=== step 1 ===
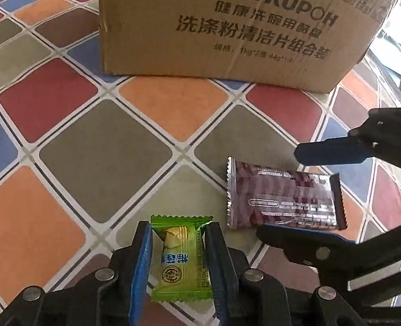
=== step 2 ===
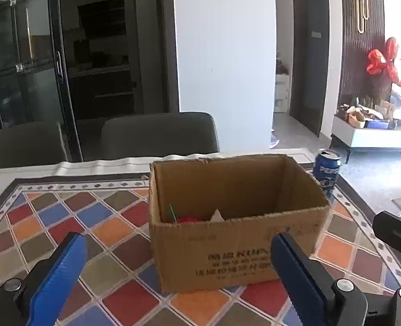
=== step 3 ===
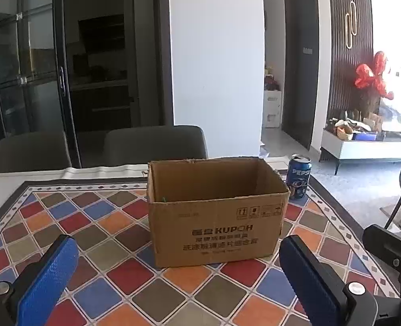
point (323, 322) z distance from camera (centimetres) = 6.7
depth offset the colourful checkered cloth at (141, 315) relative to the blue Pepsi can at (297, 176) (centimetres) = -27.8
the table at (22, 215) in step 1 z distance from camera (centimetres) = 11.5
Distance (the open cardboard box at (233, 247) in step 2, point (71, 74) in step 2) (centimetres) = 356.5
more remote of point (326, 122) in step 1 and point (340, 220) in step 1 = point (326, 122) in step 1
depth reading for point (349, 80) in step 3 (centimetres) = 229.4
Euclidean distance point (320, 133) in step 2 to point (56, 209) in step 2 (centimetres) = 295.6
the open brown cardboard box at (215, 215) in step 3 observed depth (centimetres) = 37.8
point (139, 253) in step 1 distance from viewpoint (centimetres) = 8.9
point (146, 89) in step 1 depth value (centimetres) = 18.1
